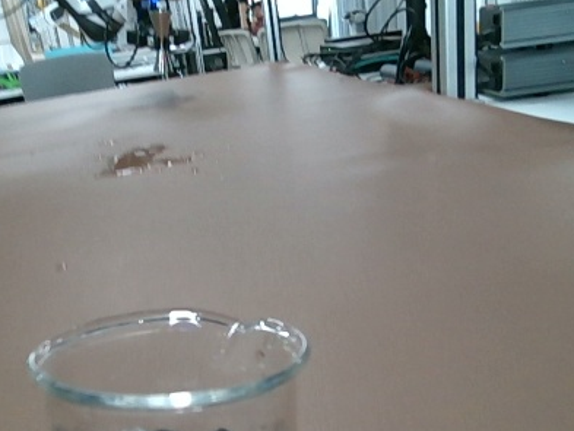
Operator: Can you tell how far the surface at (542, 403) is from the camera? [mm]
Robot: 200 mm
Operator: Report the point-to-point distance between the surface at (215, 352) and the surface at (430, 135). [mm]
Robot: 462 mm
Operator: Check whether the distance from the camera to the surface at (332, 116) exceeds 1000 mm. Reply YES or NO.
Robot: NO
Operator: Give me the range from the camera to the surface at (352, 165). [mm]
Robot: 525 mm
Operator: What's the length of the vector from the surface at (393, 235) to the surface at (332, 116)? [mm]
Robot: 450 mm
Operator: Between the surface at (72, 363) and the surface at (542, 403), how far is it? [mm]
Robot: 159 mm
Operator: depth from camera for the surface at (430, 135)
[mm]
Robot: 594 mm
Operator: 300 mm: is the surface at (215, 352) farther than that from the camera? Reply YES or NO.
Robot: NO
